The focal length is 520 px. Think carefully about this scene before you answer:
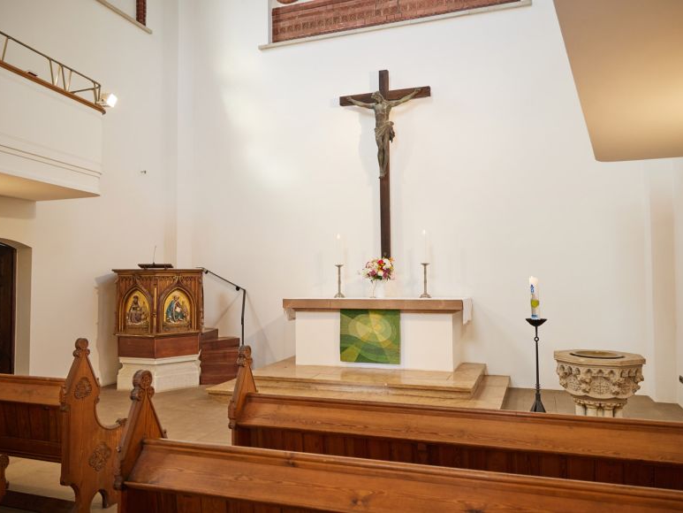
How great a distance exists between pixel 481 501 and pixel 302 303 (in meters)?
4.63

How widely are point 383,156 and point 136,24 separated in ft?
12.8

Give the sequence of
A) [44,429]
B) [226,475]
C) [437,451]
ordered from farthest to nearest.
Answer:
[44,429] > [437,451] > [226,475]

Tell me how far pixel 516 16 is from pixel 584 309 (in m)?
3.64

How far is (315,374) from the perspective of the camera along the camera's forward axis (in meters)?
5.60

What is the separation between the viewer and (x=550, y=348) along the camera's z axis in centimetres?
606

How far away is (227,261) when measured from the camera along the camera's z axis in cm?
761

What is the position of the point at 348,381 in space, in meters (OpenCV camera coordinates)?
(0.07, 1.26, 5.25)

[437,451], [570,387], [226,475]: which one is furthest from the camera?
[570,387]

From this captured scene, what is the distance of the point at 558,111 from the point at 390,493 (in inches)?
227

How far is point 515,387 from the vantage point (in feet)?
20.2

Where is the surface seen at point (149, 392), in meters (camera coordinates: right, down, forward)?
(-0.75, 0.53, 2.05)

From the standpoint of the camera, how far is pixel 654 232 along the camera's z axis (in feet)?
18.2

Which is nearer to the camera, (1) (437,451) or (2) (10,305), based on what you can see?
(1) (437,451)

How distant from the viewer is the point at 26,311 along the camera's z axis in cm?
576

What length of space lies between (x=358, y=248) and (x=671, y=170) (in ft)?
12.1

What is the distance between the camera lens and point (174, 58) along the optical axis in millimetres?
7842

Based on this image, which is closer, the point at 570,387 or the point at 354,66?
the point at 570,387

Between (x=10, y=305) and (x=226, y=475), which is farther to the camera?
(x=10, y=305)

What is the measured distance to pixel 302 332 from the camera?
6.15 m

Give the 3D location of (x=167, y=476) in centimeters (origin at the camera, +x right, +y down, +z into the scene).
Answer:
(-62, 78, 186)

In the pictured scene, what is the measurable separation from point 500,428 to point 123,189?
6.15m

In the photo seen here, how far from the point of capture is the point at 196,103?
26.1ft
